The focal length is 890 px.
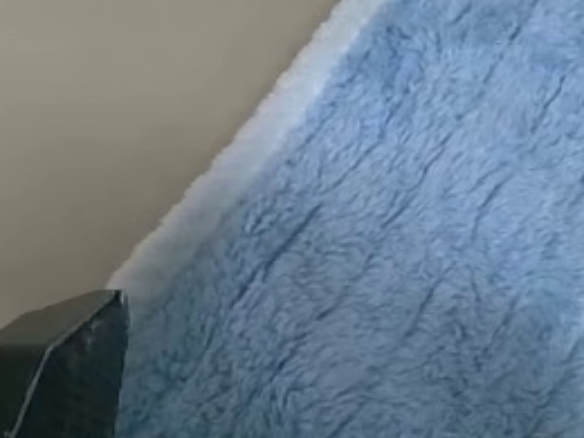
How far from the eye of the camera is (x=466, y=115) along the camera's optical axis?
0.507ft

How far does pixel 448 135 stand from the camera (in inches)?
5.98

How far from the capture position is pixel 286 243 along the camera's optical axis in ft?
0.455

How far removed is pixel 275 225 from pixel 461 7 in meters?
0.063

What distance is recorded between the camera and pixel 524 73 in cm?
16.1

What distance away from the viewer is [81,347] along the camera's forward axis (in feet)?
0.273

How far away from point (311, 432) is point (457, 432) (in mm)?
20

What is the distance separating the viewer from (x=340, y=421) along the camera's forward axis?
119 millimetres

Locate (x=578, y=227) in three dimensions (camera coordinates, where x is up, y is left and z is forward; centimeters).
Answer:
(-0.1, -4.5, 14.1)

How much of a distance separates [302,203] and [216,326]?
2.7 cm

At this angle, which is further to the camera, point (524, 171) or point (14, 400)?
point (524, 171)

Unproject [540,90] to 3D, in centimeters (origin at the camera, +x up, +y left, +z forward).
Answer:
(2.3, -4.4, 15.8)

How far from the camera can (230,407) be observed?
4.74 inches

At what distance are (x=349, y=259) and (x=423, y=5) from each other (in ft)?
0.206

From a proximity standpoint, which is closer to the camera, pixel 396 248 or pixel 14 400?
pixel 14 400

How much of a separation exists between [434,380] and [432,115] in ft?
0.167

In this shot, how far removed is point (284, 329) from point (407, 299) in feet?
0.063

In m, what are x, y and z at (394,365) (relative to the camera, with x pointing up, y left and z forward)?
(-0.021, -0.014, 0.126)

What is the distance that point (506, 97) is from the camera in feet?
0.516

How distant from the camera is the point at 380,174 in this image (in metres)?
0.147
